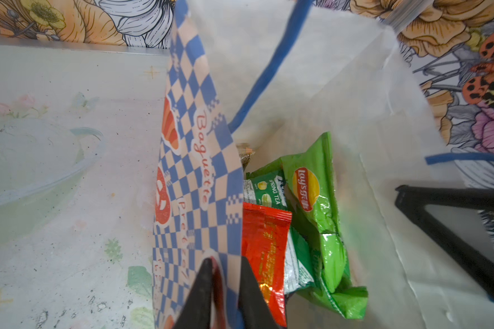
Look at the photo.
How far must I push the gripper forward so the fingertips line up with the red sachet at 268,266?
I'd say 3.8 cm.
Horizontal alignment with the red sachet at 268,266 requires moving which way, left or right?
right
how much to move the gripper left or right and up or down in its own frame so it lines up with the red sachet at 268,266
You'd move 3.6 cm to the right and 5.0 cm down.
